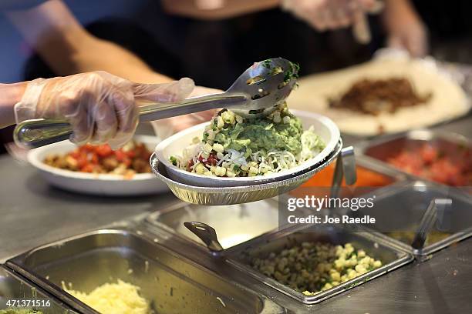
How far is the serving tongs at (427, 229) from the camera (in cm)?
181.5
